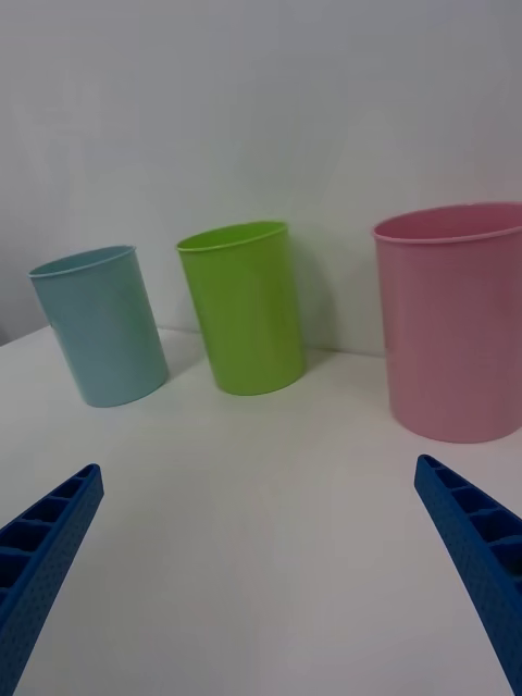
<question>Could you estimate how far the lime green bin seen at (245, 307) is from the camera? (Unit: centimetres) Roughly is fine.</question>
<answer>55 centimetres</answer>
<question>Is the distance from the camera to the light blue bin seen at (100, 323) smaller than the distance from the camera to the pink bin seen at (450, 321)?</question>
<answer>no</answer>
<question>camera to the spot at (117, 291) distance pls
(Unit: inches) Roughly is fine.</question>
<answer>24 inches</answer>
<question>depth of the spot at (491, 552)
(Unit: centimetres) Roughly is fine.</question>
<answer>10 centimetres</answer>
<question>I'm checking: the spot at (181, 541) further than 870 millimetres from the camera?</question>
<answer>no</answer>
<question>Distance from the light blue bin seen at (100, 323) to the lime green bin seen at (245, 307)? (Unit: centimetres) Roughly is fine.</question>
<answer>21 centimetres</answer>
